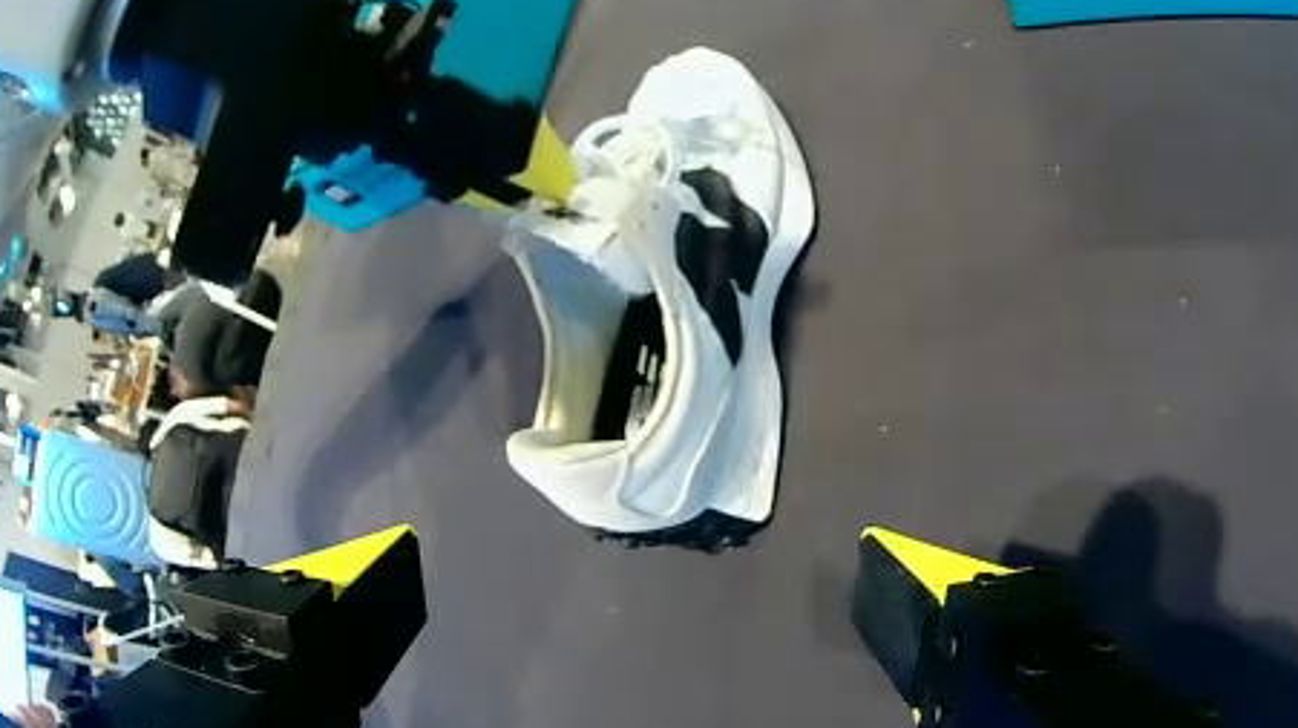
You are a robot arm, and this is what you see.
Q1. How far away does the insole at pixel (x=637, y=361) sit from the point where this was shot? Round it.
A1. 31 centimeters

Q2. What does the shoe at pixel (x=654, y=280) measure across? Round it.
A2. 12 centimeters

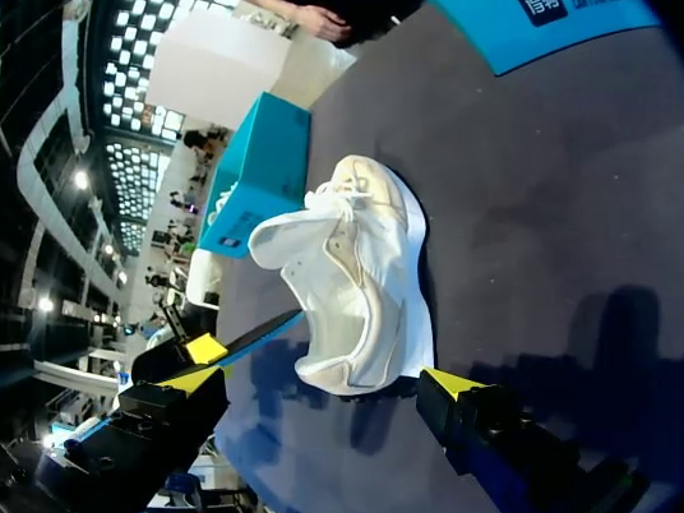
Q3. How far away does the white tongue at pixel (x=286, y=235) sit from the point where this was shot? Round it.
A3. 22 centimeters

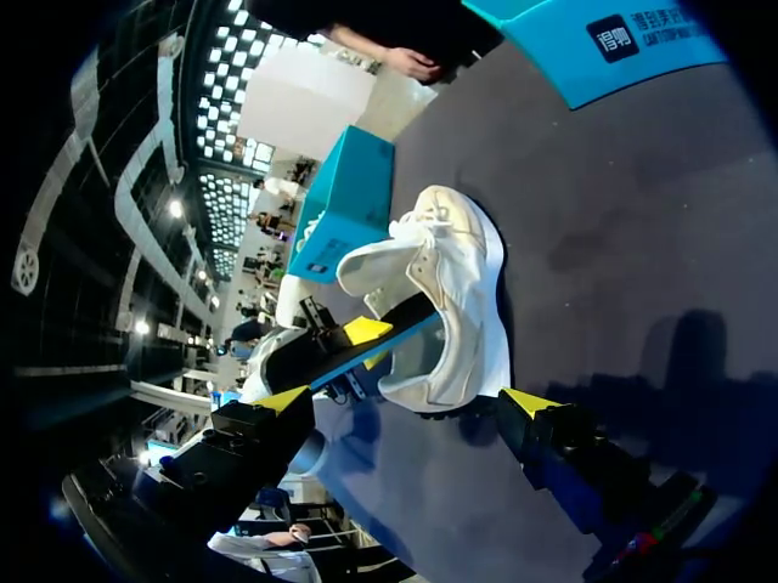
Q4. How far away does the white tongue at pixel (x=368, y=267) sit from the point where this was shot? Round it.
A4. 22 centimeters

